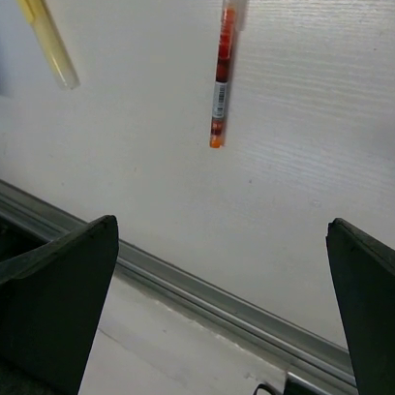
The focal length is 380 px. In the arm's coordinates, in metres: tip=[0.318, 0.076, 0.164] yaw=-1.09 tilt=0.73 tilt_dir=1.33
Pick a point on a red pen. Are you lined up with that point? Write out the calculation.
Red pen: pixel (225, 53)
Where the gripper would land if lowered vertically: (349, 132)
Offset right in the picture ≈ -0.097 m
Offset up in the picture ≈ 0.047 m
Picture right, in the arm's axes = (cos(yaw), sin(yaw)) = (cos(-1.09), sin(-1.09)) = (0.462, -0.887)
Picture up, in the arm's axes = (-sin(yaw), cos(yaw)) = (0.887, 0.462)
Move = offset right · picture right + offset up · picture up = -0.097 · (0.462, -0.887) + 0.047 · (0.887, 0.462) = (-0.003, 0.108) m
Target = tip + move = (0.318, 0.076) + (-0.003, 0.108) = (0.315, 0.184) m
Distance to move = √((-0.003)² + 0.108²) = 0.108 m
Lined up (within 0.02 m)? 0.108 ≥ 0.02, so no
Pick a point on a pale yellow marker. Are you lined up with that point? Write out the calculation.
Pale yellow marker: pixel (46, 32)
Where the gripper would land if lowered vertically: (349, 132)
Offset right in the picture ≈ -0.323 m
Offset up in the picture ≈ 0.057 m
Picture right, in the arm's axes = (cos(yaw), sin(yaw)) = (cos(-1.09), sin(-1.09)) = (0.462, -0.887)
Picture up, in the arm's axes = (-sin(yaw), cos(yaw)) = (0.887, 0.462)
Move = offset right · picture right + offset up · picture up = -0.323 · (0.462, -0.887) + 0.057 · (0.887, 0.462) = (-0.099, 0.313) m
Target = tip + move = (0.318, 0.076) + (-0.099, 0.313) = (0.219, 0.389) m
Distance to move = √((-0.099)² + 0.313²) = 0.328 m
Lined up (within 0.02 m)? 0.328 ≥ 0.02, so no
